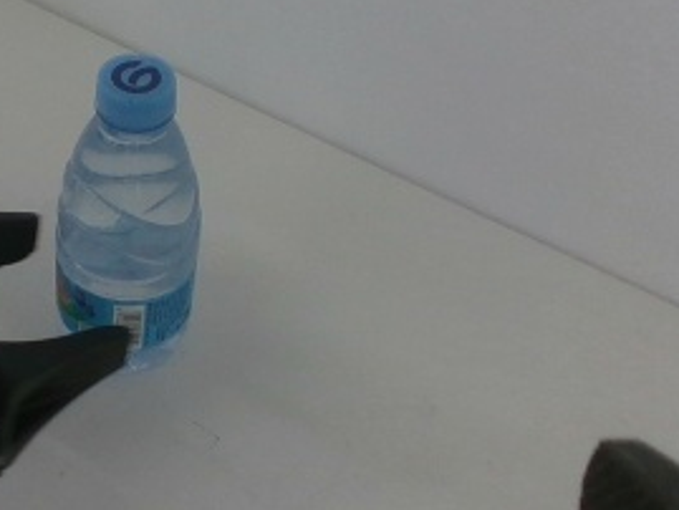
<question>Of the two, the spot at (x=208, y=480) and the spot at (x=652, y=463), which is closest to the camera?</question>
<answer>The spot at (x=652, y=463).</answer>
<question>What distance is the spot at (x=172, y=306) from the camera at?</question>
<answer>50.3 cm.</answer>
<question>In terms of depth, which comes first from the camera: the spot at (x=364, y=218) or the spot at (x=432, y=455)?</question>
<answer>The spot at (x=432, y=455).</answer>
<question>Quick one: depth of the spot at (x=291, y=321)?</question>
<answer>58.6 cm.</answer>
